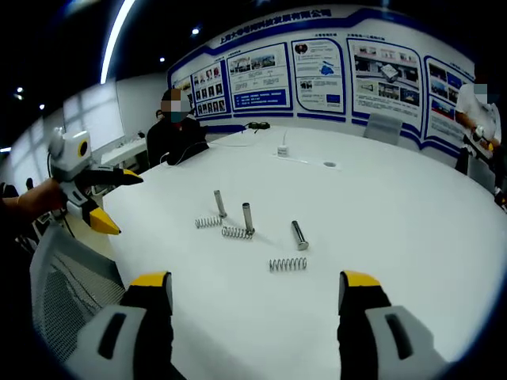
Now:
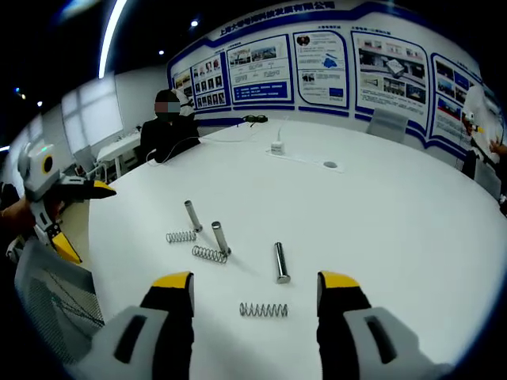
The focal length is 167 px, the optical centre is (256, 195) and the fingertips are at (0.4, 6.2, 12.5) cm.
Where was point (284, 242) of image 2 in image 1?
[299, 220]
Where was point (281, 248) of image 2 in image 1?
[297, 224]
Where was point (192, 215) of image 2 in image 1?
[220, 203]
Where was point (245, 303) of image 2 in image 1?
[272, 259]
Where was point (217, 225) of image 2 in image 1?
[247, 205]
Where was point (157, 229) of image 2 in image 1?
[183, 217]
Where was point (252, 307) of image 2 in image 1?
[278, 262]
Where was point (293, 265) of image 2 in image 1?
[309, 237]
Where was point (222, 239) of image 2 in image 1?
[249, 219]
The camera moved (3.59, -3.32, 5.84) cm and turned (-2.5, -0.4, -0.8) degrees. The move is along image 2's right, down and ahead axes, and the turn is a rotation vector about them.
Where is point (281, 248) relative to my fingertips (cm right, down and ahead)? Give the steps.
Same point in image 1: (297, 224)
Lens distortion: small
With the camera's turn undone = (297, 224) rotated by (2.5, 0.4, 0.8) degrees = (298, 217)
Shift in y = 217 - 248 = -31 px
Pixels from centre = 217 - 195 = 22 px
Depth = (focal length * move down - pixels from centre * move ahead) / shift = (167 * (-3.32) - 22 * 5.84) / (-31) = (-554.44 - 128.48) / (-31) = -682.92 / (-31) = 22.0 cm
Right of the camera ~ 3.5 cm
Down from the camera ~ 7.2 cm
Offset = (right, down, depth) - fingertips = (3.5, 7.2, 22.0) - (0.4, 6.2, 12.5) = (3.1, 1.0, 9.5) cm
If I closed now, would that point be between the fingertips? no
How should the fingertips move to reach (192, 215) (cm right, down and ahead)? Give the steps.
Same point in image 1: (220, 203)
Lens distortion: too large to triangulate
Depth ~ 25.0 cm
Right of the camera ~ -10.1 cm
Down from the camera ~ 3.2 cm
Offset = (right, down, depth) - fingertips = (-10.1, 3.2, 25.0) - (0.4, 6.2, 12.5) = (-10.5, -3.0, 12.5) cm
If I closed now, would that point be between the fingertips? no
